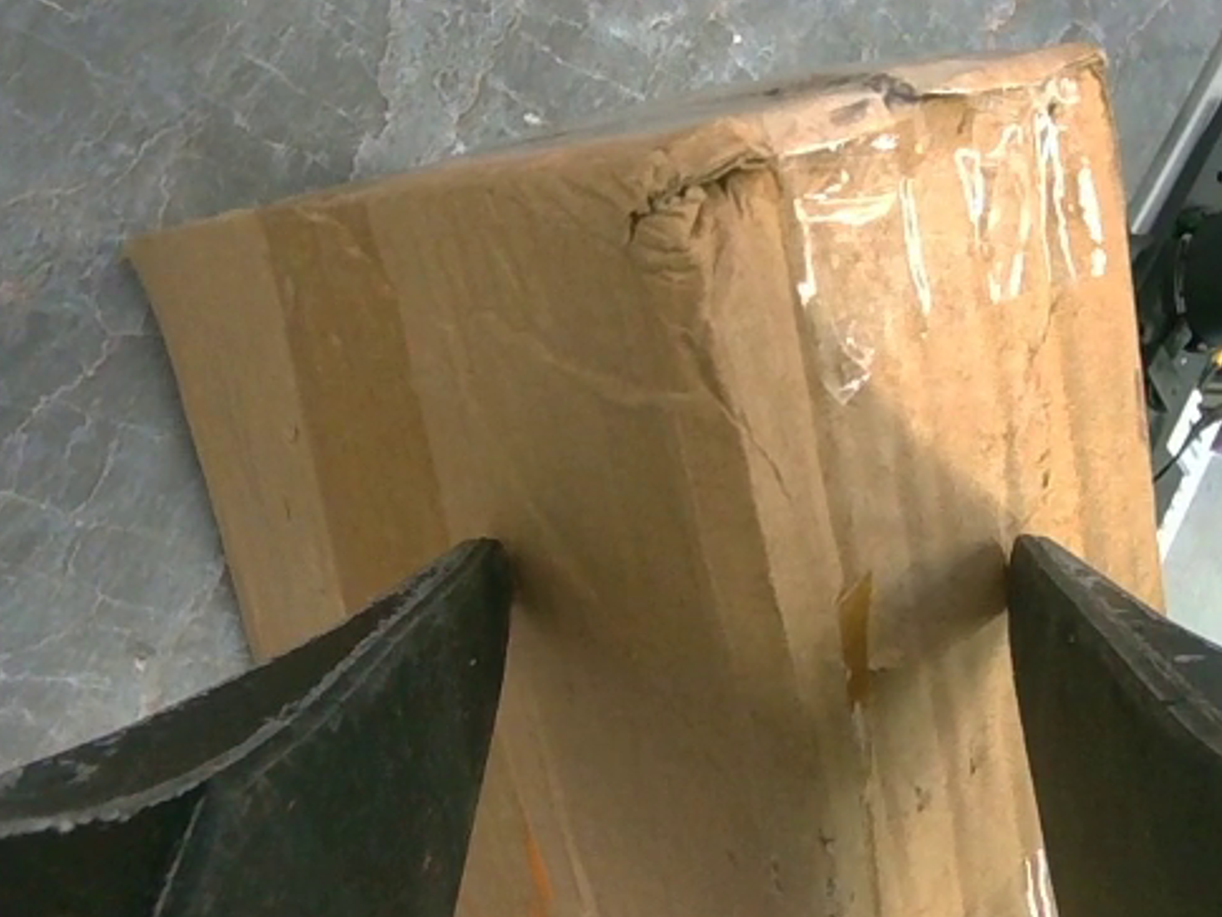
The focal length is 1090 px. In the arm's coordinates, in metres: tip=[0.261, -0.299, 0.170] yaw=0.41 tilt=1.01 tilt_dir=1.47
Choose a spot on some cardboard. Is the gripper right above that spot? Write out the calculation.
Cardboard: at (706, 346)
Where the gripper would land: (751, 554)
Offset right in the image ~ -0.027 m
Offset up in the image ~ 0.027 m
Image right, in the arm's axes = (cos(yaw), sin(yaw)) = (cos(0.41), sin(0.41)) = (0.917, 0.399)
Image up, in the arm's axes = (-sin(yaw), cos(yaw)) = (-0.399, 0.917)
Move = offset right * image right + offset up * image up = -0.027 * (0.917, 0.399) + 0.027 * (-0.399, 0.917) = (-0.036, 0.014) m
Target = tip + move = (0.261, -0.299) + (-0.036, 0.014) = (0.225, -0.285) m
Distance to move = sqrt((-0.036)**2 + 0.014**2) = 0.039 m
Lined up (within 0.02 m)? 0.039 >= 0.02, so no
